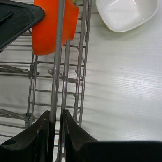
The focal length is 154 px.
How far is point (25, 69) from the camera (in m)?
0.364
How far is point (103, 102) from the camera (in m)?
0.345
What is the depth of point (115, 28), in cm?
31.8
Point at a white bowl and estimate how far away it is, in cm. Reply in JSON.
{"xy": [126, 13], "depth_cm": 32.1}
